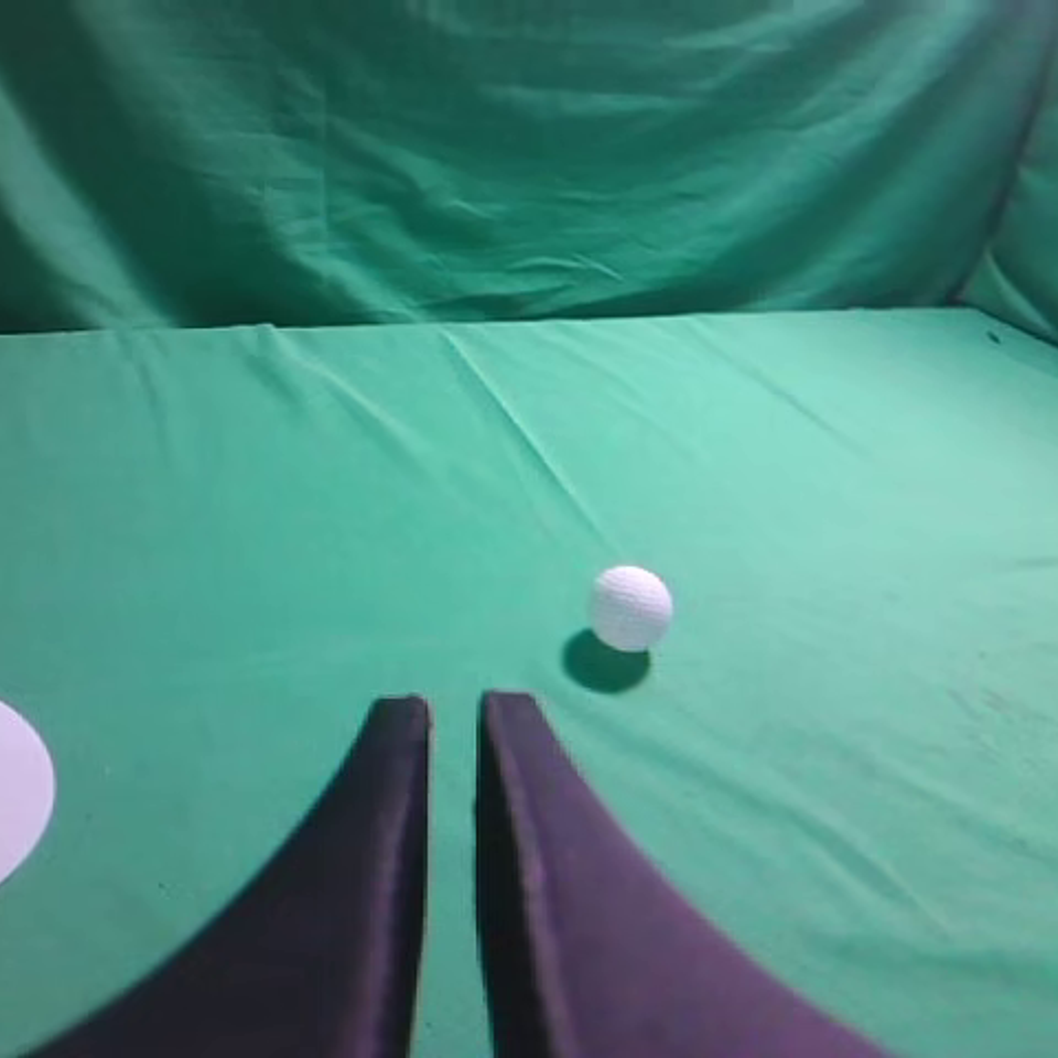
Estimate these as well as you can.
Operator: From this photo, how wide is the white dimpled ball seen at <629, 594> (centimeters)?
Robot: approximately 3.6 cm
